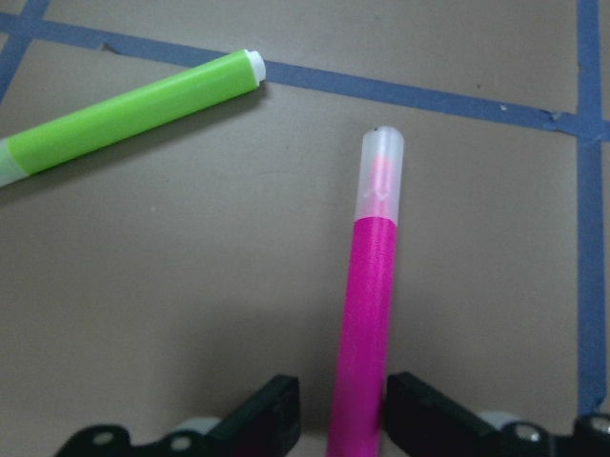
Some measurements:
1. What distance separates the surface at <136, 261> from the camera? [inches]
6.3
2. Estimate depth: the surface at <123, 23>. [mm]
193
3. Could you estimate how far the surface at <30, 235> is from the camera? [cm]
16.2
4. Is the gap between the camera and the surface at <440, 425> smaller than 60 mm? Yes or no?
no
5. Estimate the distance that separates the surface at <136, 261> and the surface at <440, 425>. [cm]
11.3
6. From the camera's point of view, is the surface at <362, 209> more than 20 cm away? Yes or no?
no
